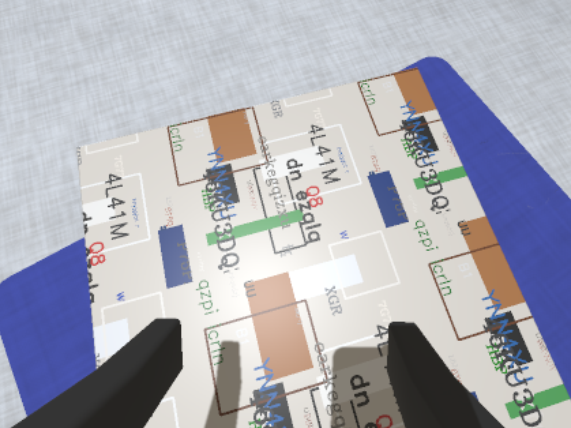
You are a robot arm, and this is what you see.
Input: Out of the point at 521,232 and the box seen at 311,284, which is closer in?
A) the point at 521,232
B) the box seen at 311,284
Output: B
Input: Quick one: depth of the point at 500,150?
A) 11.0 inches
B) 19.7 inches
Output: A
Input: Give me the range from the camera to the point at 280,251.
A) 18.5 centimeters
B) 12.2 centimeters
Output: A
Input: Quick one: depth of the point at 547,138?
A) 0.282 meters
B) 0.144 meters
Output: A
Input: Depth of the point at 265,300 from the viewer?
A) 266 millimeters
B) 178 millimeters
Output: B
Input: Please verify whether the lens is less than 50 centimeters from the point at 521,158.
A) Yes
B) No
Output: A
